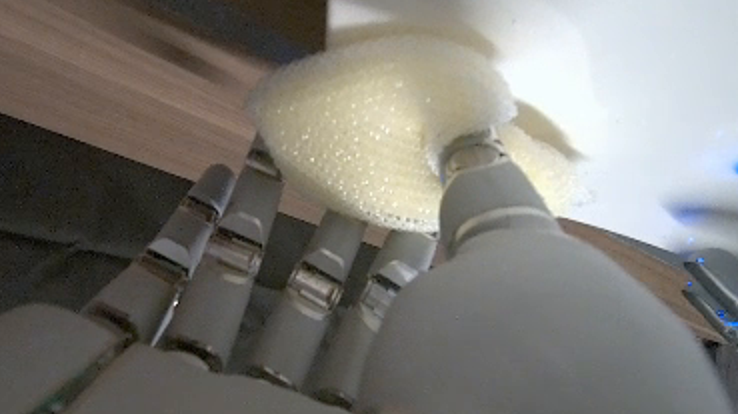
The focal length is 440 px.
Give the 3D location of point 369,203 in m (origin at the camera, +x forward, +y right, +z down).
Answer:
(0.137, -0.001, -0.001)

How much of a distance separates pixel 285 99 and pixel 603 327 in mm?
90

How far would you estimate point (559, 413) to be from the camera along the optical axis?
0.052 m

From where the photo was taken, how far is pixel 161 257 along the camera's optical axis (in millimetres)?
111

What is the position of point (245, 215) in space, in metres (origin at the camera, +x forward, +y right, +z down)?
(0.130, -0.038, 0.002)

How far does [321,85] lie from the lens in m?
0.118

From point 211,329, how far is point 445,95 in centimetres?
7.9

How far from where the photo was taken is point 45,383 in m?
0.056

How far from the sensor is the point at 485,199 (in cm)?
9.4

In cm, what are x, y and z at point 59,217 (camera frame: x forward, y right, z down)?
(35.0, -26.9, 0.6)

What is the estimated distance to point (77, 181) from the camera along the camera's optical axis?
1.190ft

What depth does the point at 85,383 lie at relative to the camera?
0.061 meters

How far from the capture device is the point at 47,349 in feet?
0.202

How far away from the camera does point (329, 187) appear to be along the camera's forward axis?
0.443ft

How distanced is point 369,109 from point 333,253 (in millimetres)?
42

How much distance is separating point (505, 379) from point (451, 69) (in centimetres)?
7.8
